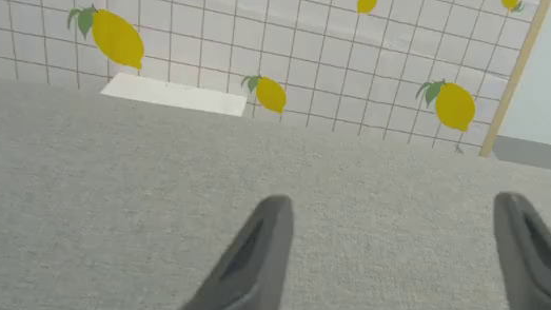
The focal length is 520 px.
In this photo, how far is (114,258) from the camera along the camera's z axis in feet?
0.856

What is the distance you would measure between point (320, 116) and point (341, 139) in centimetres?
53.4

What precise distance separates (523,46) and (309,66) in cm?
37.7

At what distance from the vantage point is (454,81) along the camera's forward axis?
2.908ft

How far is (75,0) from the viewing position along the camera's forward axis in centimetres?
88.2

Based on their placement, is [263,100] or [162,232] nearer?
[162,232]

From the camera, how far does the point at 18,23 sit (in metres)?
0.914

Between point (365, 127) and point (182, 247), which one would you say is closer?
point (182, 247)

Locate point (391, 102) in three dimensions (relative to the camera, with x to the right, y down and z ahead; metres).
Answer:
(0.211, -0.098, 0.920)

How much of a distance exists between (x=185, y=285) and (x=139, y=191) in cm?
7.9

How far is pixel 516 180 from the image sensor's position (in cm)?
39.7

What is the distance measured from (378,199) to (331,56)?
58.7 centimetres

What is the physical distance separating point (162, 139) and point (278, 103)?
588 mm

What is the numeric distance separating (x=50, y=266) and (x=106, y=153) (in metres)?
0.104

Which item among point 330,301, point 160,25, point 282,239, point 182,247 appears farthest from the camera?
point 160,25

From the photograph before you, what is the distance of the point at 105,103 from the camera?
0.410m

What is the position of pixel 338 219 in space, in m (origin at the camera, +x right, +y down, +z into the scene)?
(0.038, 0.039, 0.310)

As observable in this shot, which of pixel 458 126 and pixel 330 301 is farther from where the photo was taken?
pixel 458 126

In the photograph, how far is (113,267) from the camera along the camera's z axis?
0.840 feet

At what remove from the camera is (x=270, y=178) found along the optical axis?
1.116 ft

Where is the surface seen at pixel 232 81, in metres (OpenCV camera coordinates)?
(-0.072, -0.130, 0.930)

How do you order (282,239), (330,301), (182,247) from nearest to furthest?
(282,239) → (330,301) → (182,247)

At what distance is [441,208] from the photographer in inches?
13.28
